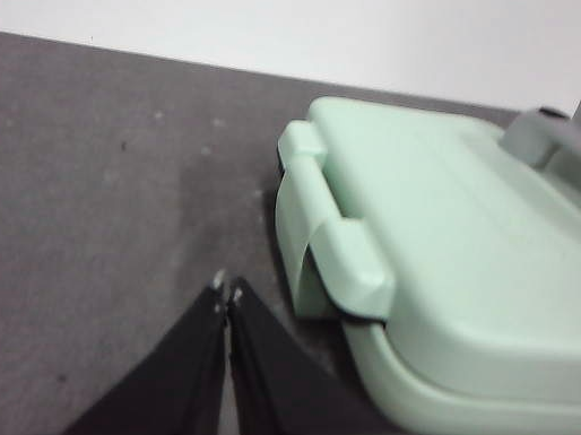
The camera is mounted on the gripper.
Please report the left/right offset of the lid at (471, 259) from the gripper. [centimeters]
Answer: right 11.5
What distance is the lid at (471, 259) from the camera at (centimeters)? Number only.
Answer: 24.6
